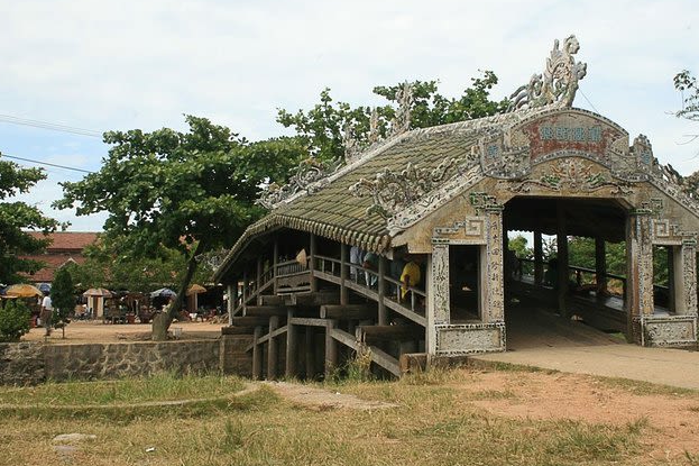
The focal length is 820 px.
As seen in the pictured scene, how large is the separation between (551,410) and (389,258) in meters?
5.43

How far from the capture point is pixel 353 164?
67.6 ft

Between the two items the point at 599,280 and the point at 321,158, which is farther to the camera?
the point at 321,158

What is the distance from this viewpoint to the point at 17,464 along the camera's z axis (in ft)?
21.7

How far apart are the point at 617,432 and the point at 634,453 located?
704 millimetres

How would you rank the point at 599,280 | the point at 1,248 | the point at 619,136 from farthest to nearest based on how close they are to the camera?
the point at 1,248, the point at 599,280, the point at 619,136

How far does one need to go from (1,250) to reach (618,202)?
20.0m

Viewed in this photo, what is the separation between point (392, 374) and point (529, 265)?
12.4m

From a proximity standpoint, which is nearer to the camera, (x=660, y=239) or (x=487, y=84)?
(x=660, y=239)

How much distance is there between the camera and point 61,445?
24.1ft

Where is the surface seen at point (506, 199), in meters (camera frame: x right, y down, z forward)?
(2.62, -0.56, 13.70)

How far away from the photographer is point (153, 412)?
873 cm

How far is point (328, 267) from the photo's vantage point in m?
19.2

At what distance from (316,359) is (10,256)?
1186 cm

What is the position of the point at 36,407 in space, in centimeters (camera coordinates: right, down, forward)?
(-336, 187, 891)

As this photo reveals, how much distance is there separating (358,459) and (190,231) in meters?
18.8

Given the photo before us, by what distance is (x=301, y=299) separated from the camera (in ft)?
57.6

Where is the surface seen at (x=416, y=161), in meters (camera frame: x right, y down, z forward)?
(1.36, -1.45, 16.67)

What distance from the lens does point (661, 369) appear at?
10841mm

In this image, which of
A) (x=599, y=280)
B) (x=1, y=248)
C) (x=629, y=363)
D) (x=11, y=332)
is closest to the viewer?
(x=629, y=363)

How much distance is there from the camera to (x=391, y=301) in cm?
1455

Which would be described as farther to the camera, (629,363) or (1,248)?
(1,248)

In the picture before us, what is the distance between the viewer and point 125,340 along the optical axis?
24740 millimetres
